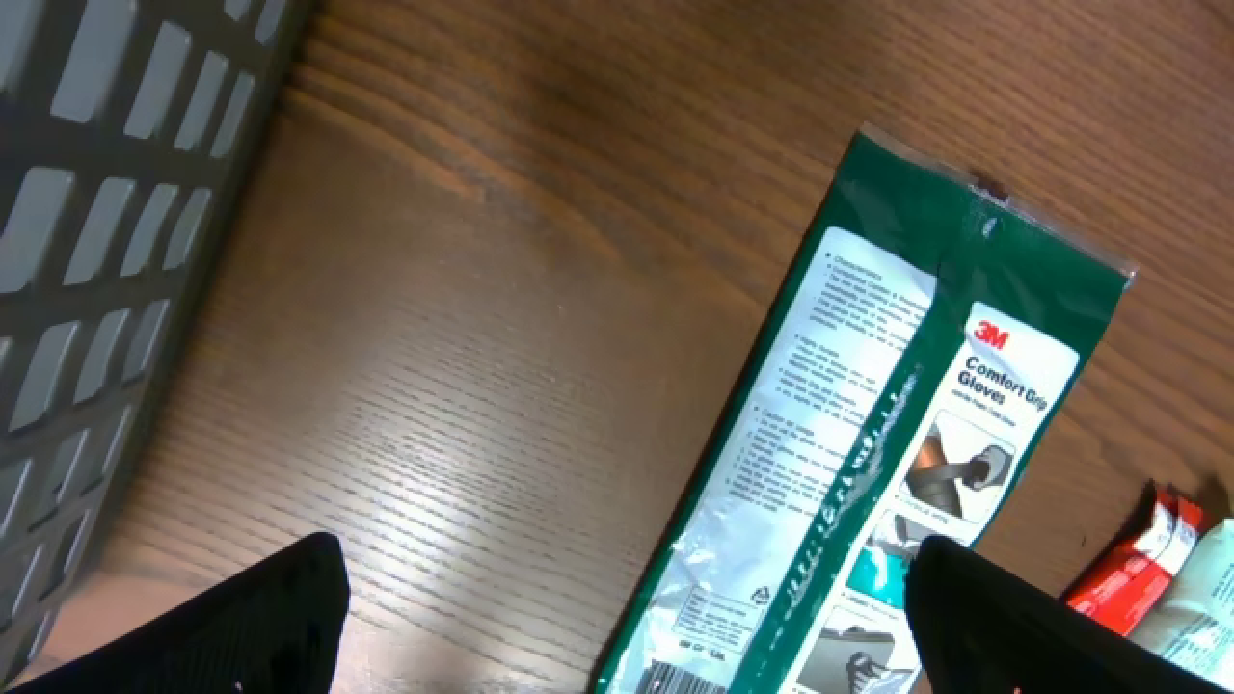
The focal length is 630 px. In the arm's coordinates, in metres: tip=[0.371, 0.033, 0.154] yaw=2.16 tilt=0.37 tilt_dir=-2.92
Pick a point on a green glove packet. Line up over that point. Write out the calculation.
Green glove packet: at (887, 444)
Spot straight below the gripper: (564, 388)
Gap right in the picture ~ 0.132 m
Gap up in the picture ~ -0.022 m
Picture right, in the arm's axes = (cos(yaw), sin(yaw)) = (cos(2.16), sin(2.16)) = (-0.556, 0.831)
Picture up, in the arm's axes = (-sin(yaw), cos(yaw)) = (-0.831, -0.556)
Move = gap right * picture right + gap up * picture up = 0.132 * (-0.556, 0.831) + (-0.022) * (-0.831, -0.556) = (-0.055, 0.122) m
Target = tip + move = (0.371, 0.033) + (-0.055, 0.122) = (0.316, 0.155) m
Distance to move = sqrt((-0.055)**2 + 0.122**2) = 0.134 m
Lined up already (within 0.02 m)? 0.134 >= 0.02, so no
